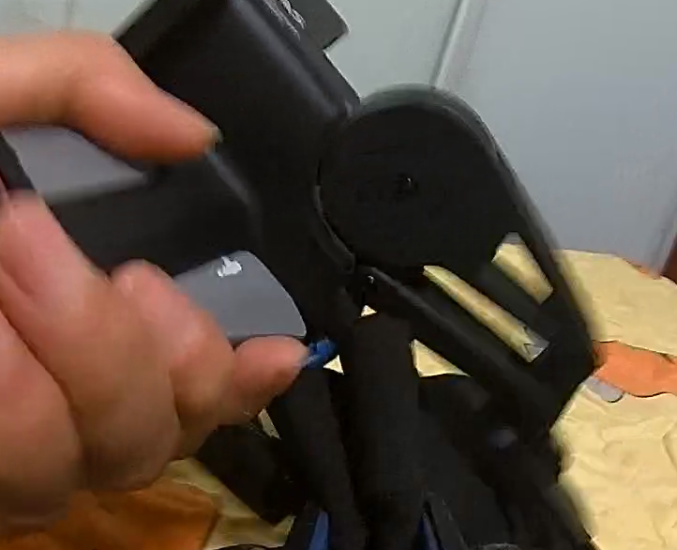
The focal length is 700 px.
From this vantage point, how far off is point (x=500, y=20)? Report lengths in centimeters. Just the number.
89.2

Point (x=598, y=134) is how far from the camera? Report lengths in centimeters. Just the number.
111.1

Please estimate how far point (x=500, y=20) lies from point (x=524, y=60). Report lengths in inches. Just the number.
3.2

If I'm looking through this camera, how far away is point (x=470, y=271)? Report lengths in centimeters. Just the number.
18.3

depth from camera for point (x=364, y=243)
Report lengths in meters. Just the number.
0.183

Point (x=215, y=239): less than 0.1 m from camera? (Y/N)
N

